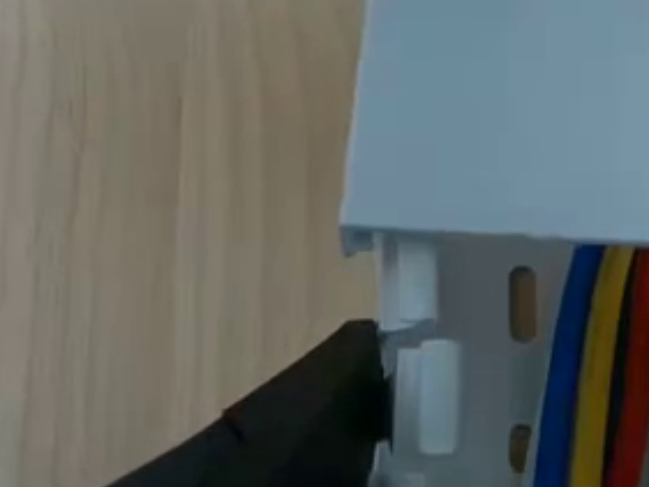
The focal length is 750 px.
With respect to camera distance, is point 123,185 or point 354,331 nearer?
point 354,331

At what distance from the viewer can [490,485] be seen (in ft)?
0.318

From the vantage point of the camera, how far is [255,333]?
132 mm

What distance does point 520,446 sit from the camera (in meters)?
0.096

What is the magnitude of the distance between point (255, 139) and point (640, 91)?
0.077 meters

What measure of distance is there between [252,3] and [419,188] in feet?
0.272

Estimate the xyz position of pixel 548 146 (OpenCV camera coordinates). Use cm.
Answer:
(2.6, -1.1, 8.4)

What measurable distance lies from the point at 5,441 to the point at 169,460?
0.240 ft

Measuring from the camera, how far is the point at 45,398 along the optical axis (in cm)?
13.4

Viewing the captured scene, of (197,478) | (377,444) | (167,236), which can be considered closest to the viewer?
(197,478)

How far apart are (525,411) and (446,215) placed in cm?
3.1

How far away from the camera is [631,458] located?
0.287 feet

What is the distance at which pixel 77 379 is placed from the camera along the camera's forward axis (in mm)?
134

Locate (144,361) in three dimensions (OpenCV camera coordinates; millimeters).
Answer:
(-29, 19, 133)

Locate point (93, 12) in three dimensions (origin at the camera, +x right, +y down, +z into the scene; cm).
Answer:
(-4.4, -4.6, 15.7)

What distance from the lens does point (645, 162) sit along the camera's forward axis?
8.1 centimetres

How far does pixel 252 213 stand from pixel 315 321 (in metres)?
0.023

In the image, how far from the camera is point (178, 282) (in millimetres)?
137

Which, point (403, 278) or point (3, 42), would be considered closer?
point (403, 278)

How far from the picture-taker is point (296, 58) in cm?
14.7

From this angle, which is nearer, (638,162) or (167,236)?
(638,162)

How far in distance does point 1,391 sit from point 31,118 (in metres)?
0.050

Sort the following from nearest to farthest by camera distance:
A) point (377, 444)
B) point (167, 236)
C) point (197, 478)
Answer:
point (197, 478)
point (377, 444)
point (167, 236)
